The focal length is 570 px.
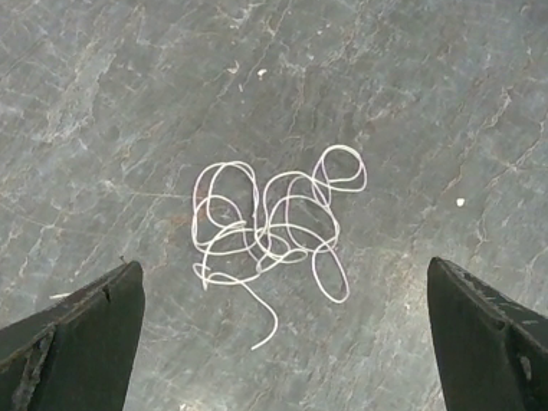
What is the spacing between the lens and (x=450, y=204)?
46.8 centimetres

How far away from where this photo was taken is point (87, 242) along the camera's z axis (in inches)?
18.21

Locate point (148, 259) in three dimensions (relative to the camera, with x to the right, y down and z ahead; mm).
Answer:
(-101, 43, 459)

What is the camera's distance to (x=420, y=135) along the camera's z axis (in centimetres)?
48.1

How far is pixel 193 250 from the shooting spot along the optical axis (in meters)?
0.461

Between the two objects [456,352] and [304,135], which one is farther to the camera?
[304,135]

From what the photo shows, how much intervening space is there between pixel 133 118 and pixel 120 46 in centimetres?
6.9

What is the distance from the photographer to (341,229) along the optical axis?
0.464 m

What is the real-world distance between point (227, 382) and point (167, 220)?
13.8 cm

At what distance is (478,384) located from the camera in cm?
10.8

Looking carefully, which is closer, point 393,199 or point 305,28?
point 393,199

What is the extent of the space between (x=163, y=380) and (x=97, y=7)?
0.327m

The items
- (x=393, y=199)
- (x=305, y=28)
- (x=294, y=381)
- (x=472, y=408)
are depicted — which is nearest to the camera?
(x=472, y=408)

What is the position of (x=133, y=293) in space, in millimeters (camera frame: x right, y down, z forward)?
(-34, 21, 138)

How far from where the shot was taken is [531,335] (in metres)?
0.091

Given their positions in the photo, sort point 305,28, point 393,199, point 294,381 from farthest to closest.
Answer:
1. point 305,28
2. point 393,199
3. point 294,381

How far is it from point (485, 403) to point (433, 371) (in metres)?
0.360

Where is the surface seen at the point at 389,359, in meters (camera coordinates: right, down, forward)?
(0.091, 0.122, 0.443)

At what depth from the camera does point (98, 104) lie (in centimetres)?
48.7

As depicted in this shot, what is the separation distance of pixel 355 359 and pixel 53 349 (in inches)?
14.84

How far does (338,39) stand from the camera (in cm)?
50.0

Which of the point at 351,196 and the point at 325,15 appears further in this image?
the point at 325,15
